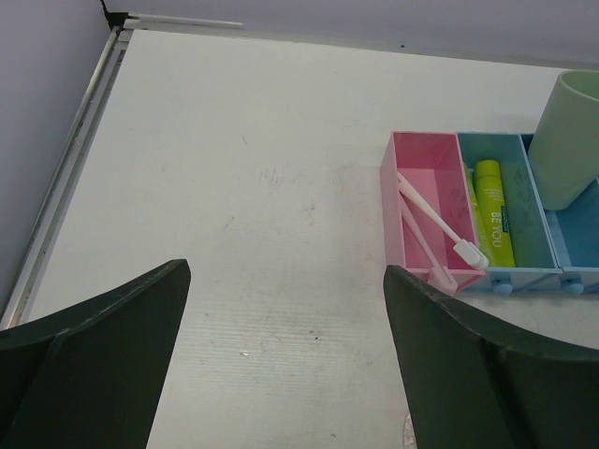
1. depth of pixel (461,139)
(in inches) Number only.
16.5
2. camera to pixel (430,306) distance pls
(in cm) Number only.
9.7
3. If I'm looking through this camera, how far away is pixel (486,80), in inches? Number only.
21.5
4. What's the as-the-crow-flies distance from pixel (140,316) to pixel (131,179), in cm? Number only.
38.6
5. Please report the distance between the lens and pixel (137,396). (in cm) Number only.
10.5
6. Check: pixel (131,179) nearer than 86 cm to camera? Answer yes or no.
yes
